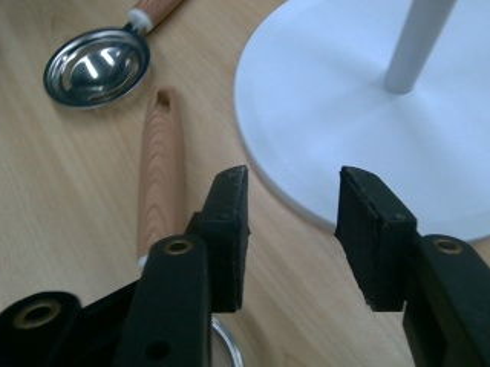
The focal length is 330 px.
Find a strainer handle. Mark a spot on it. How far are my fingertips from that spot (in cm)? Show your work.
Where the fingertips would meet: at (301, 202), depth ≈ 11.2 cm
Strainer handle: at (160, 162), depth ≈ 18.5 cm
Forward = object depth − fingertip depth = 18.5 − 11.2 = 7.3 cm
Right of the fingertips ≈ -7.3 cm
Down from the fingertips ≈ -1.8 cm
Total distance = √(forward² + right² + down²) = √(7.3² + (-7.3)² + (-1.8)²) = 10.5 cm
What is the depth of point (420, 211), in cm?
17.5
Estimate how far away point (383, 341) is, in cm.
16.0
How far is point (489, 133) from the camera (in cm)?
19.1
